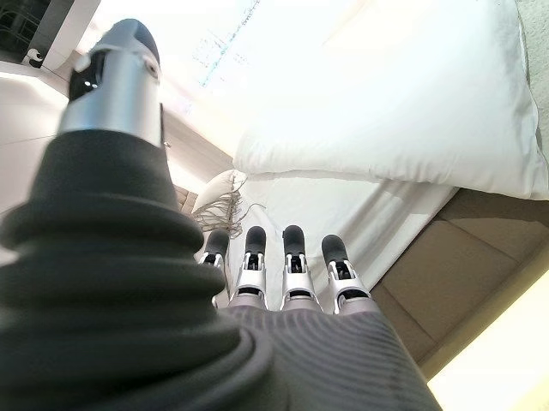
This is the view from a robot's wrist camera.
> I wonder if pixel (274, 273) is further away from the camera than pixel (404, 333). Write 1 for yes and 0 for no.
1
> Check whether the distance from the camera to pixel (223, 169) exceeds 1000 millimeters. Write 1 for yes and 0 for no.
1
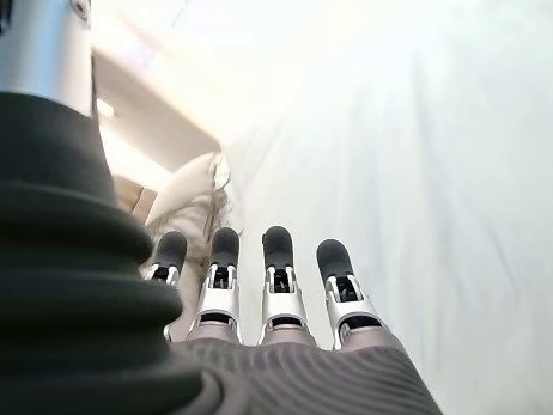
> I wonder if pixel (224, 213) is further away from the camera than pixel (281, 278). Write 1 for yes and 0 for no.
1
> Check whether the distance from the camera to pixel (178, 225) exceeds 2000 millimeters. Write 1 for yes and 0 for no.
0
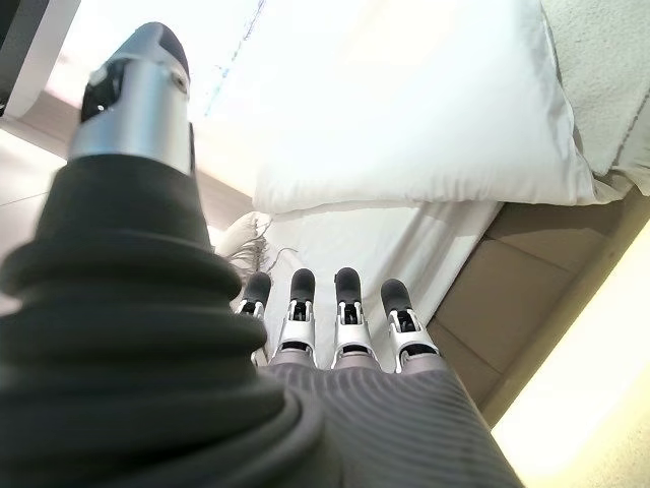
> I wonder if pixel (468, 300) is further away from the camera than pixel (625, 206). Write 1 for yes and 0 for no.
1
> Check whether the distance from the camera to pixel (501, 53) exceeds 260 millimeters. Write 1 for yes and 0 for no.
1
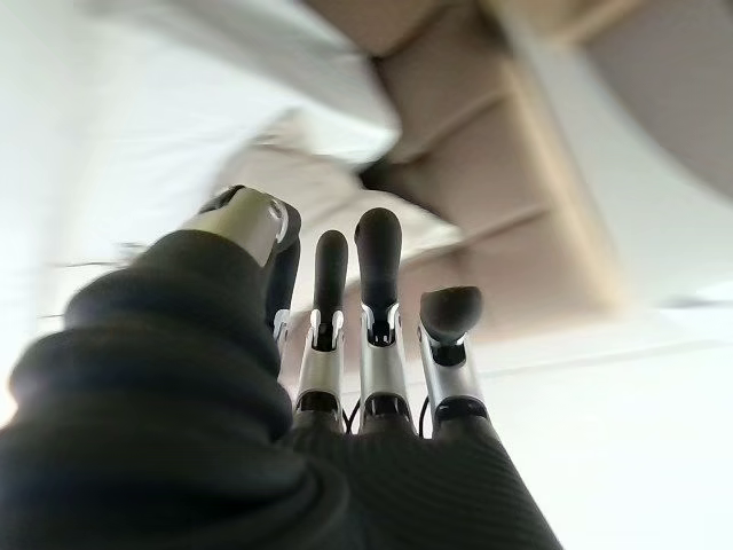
> Check whether the distance from the camera to pixel (258, 180) exceeds 1000 millimeters. Write 1 for yes and 0 for no.
0
